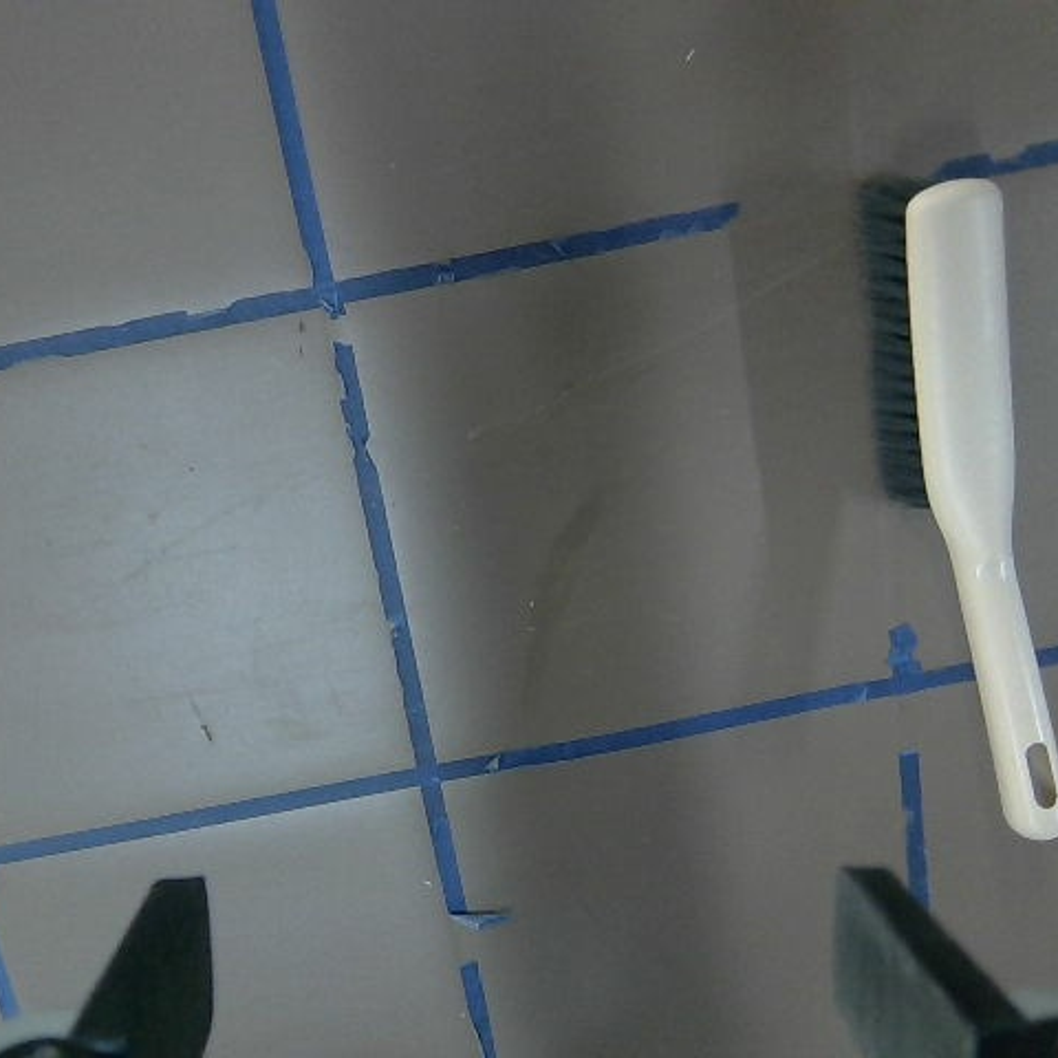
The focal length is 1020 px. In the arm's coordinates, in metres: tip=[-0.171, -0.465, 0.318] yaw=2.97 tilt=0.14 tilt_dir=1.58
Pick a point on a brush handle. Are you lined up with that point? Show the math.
Brush handle: at (951, 219)
Going straight down, the gripper lands at: (444, 485)
Gap right in the picture ≈ 0.202 m
Gap up in the picture ≈ 0.116 m
Picture right, in the arm's axes = (cos(yaw), sin(yaw)) = (cos(2.97), sin(2.97)) = (-0.985, 0.171)
Picture up, in the arm's axes = (-sin(yaw), cos(yaw)) = (-0.171, -0.985)
Move = gap right · picture right + gap up · picture up = 0.202 · (-0.985, 0.171) + 0.116 · (-0.171, -0.985) = (-0.219, -0.080) m
New position = tip + move = (-0.171, -0.465) + (-0.219, -0.080) = (-0.390, -0.545) m
Distance to move = √((-0.219)² + (-0.080)²) = 0.233 m
Lined up (within 0.02 m)? 0.233 ≥ 0.02, so no
